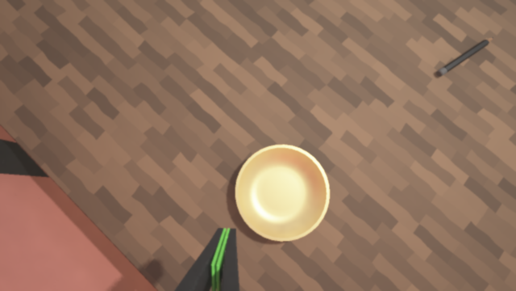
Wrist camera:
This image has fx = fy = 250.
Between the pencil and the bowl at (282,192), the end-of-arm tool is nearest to the bowl.
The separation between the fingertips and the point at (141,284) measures 0.264 m.
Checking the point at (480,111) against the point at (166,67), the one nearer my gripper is the point at (166,67).
